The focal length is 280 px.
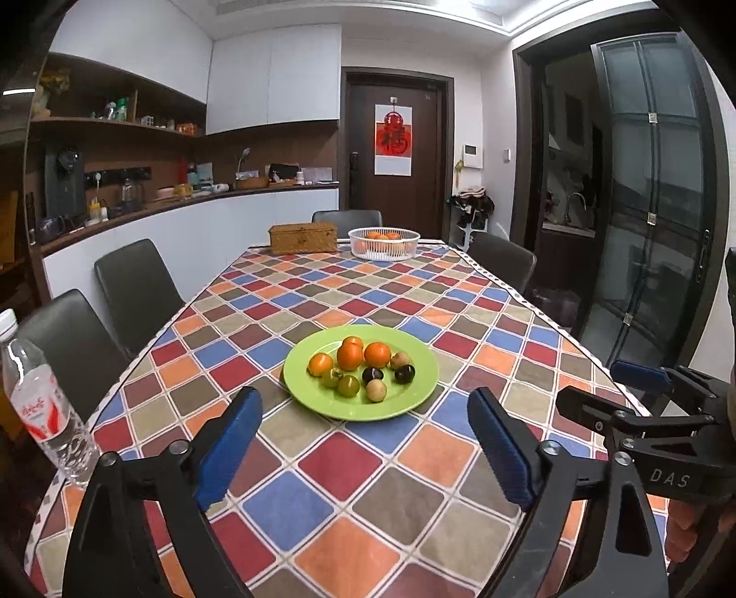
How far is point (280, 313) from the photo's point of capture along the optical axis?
580mm

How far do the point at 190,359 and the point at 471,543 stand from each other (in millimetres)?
488

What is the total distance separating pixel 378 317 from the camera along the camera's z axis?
0.569 m

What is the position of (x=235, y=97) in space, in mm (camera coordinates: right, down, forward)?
(-951, -1579, 1463)

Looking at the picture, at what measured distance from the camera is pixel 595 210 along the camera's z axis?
7.340 feet

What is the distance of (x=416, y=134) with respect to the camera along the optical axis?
215.2cm

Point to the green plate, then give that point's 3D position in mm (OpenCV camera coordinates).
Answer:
(414, 395), at (62, 105, 345)

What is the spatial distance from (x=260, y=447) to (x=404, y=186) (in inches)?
98.39

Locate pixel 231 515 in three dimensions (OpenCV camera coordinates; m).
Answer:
(-0.128, 0.194, 0.197)

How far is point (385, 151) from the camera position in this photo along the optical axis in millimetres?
2204

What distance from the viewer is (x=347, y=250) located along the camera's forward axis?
1.074 m

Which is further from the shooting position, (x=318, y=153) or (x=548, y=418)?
(x=318, y=153)

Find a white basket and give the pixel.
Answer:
[384,250]

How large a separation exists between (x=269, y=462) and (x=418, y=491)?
0.159m

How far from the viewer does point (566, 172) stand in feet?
6.838

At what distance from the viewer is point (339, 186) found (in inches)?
82.67

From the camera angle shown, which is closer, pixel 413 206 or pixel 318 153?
pixel 318 153

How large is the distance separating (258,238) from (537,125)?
2268 millimetres

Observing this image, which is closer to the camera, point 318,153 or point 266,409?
point 266,409
